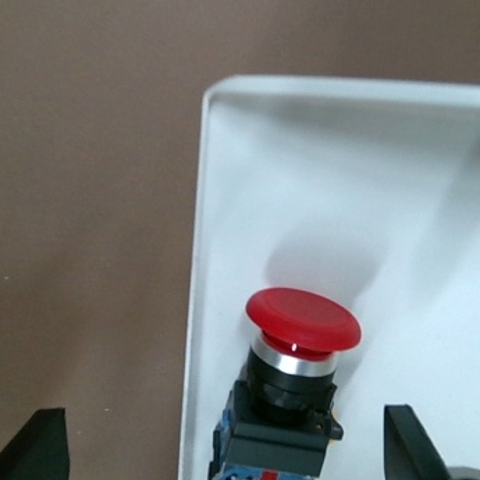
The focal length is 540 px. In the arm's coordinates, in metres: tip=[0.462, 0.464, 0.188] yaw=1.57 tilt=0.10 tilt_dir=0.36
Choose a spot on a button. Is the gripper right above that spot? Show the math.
Button: at (285, 400)
Spot straight below the gripper: (227, 345)
Gap right in the picture: about 0.019 m
Gap up in the picture: about -0.004 m
Picture right, in the arm's axes = (cos(yaw), sin(yaw)) = (cos(1.57), sin(1.57)) = (0.001, 1.000)
Picture up, in the arm's axes = (-sin(yaw), cos(yaw)) = (-1.000, 0.001)
Move = gap right * picture right + gap up * picture up = 0.019 * (0.001, 1.000) + (-0.004) * (-1.000, 0.001) = (0.004, 0.019) m
New position = tip + move = (0.462, 0.464) + (0.004, 0.019) = (0.466, 0.483) m
Length of the move = sqrt(0.004^2 + 0.019^2) = 0.019 m
Lined up (within 0.02 m)? 0.019 < 0.02, so yes
